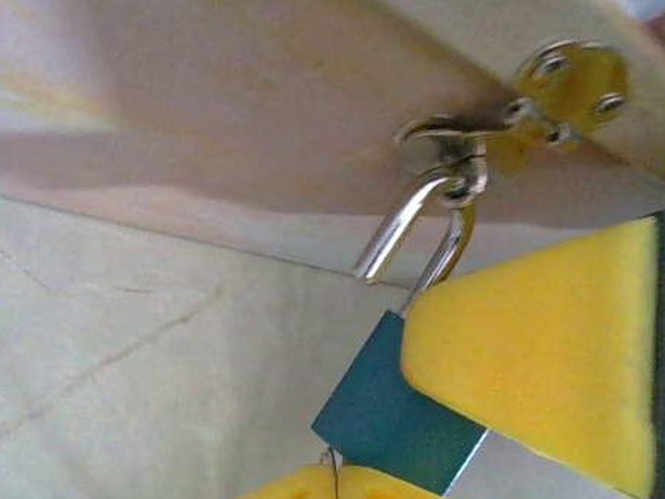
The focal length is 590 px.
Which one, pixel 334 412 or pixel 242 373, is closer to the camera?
pixel 334 412

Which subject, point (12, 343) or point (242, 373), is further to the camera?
point (242, 373)

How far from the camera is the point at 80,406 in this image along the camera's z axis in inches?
3.80

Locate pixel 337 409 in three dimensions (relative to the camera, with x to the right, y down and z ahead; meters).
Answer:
(0.001, 0.027, 0.098)

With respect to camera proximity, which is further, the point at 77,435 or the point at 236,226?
the point at 236,226

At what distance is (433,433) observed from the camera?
0.297ft

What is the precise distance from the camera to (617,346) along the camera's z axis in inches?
2.78

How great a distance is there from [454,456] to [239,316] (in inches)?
2.16

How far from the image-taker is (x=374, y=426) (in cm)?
9.4

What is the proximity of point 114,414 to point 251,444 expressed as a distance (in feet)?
0.09

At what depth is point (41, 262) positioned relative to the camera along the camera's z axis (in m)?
0.10

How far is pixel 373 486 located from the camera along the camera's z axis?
0.266 ft

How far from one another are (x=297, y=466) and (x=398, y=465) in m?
0.03

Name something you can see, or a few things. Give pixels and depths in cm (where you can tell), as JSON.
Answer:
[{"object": "pink box", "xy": [237, 80]}, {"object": "padlock", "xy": [391, 411], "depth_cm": 9.4}, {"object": "key", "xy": [327, 457]}, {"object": "gold hasp", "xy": [556, 83]}, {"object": "silver shackle", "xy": [394, 230], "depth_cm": 9.5}]

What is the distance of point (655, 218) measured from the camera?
0.07 m

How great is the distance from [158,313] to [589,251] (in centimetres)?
7.7

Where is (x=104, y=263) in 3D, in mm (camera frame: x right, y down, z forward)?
(-42, 3, 109)

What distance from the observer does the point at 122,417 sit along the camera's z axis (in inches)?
3.94
